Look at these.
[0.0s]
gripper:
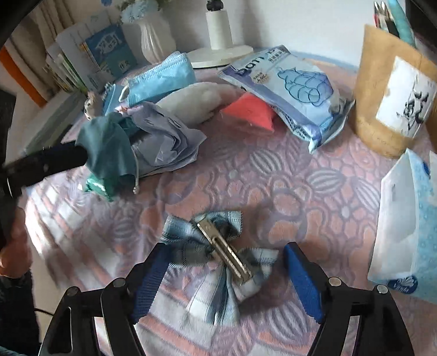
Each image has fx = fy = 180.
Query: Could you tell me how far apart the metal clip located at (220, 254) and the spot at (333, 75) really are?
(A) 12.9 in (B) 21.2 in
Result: A
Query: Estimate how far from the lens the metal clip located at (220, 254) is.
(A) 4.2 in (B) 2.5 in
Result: A
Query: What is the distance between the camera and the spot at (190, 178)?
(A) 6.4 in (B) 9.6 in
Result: A
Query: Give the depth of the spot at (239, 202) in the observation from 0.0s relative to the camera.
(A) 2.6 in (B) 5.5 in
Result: B
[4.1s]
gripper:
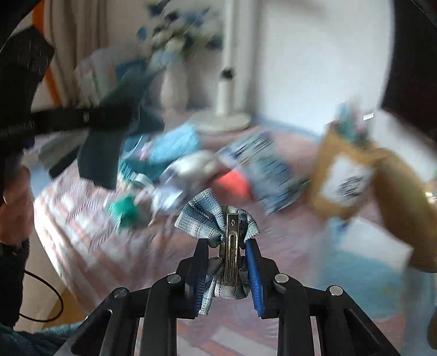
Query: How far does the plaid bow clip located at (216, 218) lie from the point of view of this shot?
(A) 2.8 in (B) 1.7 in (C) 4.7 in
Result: C
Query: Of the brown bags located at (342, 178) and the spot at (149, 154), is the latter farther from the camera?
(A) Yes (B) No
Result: A
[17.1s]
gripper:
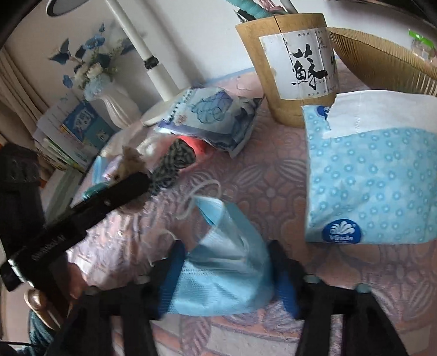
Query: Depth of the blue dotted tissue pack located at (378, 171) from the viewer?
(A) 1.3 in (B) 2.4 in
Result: B
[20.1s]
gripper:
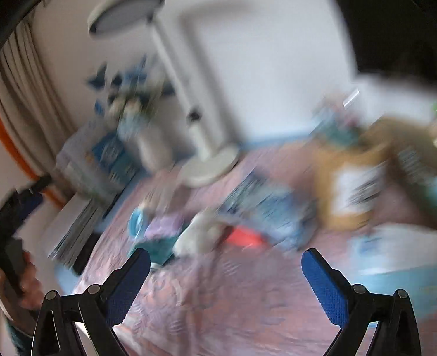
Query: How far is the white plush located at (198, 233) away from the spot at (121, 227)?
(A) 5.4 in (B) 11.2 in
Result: B
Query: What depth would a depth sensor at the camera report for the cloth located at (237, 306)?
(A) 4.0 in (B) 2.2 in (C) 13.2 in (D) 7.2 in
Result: D
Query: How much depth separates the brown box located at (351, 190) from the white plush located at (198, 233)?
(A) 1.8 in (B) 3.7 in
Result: B
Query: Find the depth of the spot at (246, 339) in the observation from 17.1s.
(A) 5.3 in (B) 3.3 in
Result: B
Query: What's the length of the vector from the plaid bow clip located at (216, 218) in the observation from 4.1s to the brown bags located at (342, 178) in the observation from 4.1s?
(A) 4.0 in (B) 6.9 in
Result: B
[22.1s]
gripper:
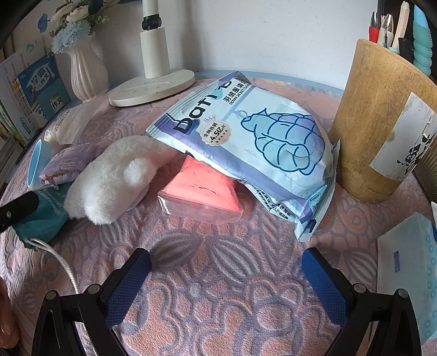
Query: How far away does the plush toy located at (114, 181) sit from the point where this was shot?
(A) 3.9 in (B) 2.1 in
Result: A
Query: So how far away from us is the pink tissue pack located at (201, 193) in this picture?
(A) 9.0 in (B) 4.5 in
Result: B
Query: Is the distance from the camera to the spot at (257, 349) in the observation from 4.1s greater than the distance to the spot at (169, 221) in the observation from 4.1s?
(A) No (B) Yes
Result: A
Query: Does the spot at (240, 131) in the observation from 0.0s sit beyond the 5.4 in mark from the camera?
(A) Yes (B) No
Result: A
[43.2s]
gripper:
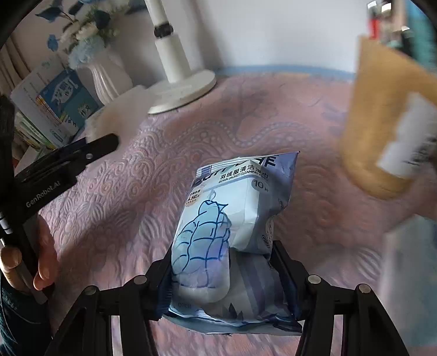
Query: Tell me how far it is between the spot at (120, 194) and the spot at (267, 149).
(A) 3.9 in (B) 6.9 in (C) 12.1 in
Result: B
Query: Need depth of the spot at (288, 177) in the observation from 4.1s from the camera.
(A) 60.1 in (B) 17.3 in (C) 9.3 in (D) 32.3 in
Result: C
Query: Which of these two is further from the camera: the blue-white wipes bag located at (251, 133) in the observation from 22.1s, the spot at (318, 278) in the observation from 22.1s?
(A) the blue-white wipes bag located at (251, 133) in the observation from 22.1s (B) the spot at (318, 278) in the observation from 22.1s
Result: A
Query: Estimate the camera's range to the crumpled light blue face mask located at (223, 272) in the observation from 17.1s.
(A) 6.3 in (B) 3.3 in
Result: B
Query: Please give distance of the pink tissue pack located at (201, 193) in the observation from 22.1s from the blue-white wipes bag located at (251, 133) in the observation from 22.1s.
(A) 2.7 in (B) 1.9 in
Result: B
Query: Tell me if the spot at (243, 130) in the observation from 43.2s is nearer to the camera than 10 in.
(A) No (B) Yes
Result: B
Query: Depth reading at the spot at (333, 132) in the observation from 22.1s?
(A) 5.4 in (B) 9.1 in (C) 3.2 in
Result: A
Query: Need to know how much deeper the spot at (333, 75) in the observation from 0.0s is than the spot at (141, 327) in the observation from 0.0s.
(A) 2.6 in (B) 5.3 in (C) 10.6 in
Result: B
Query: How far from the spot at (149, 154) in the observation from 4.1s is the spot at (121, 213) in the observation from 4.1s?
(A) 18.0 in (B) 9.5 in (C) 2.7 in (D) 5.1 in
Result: D
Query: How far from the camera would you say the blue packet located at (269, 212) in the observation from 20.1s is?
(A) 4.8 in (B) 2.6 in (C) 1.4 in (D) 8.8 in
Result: D
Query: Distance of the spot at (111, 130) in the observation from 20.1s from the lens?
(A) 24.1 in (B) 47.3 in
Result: A
